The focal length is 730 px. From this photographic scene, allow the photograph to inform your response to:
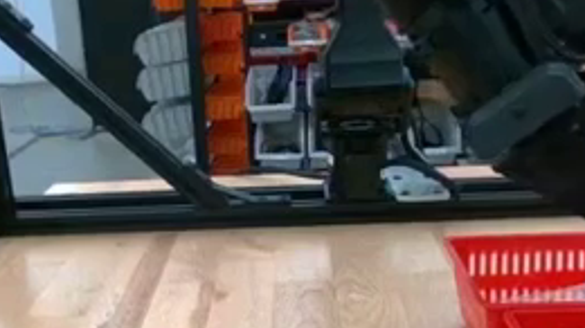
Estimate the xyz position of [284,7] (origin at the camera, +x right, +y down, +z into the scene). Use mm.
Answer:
(-40, -556, 2712)

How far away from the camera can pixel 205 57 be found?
2736 millimetres

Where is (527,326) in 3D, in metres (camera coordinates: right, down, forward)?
(0.125, 0.088, 0.402)

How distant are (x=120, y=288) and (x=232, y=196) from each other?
189 mm

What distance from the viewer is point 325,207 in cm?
70.5

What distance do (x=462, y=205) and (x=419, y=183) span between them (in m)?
0.051

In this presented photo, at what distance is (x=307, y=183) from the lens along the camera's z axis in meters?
0.779

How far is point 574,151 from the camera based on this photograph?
1.284ft

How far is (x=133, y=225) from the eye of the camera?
2.336 ft

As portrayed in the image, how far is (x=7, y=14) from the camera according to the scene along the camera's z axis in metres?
0.658

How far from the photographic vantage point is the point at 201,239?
26.78 inches

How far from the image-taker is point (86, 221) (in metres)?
0.715

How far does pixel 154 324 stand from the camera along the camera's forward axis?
20.16 inches

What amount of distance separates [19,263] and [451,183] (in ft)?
1.365

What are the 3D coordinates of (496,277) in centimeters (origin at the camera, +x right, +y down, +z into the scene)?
(13.7, 7.9, 51.2)

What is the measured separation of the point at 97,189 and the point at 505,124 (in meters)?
0.549
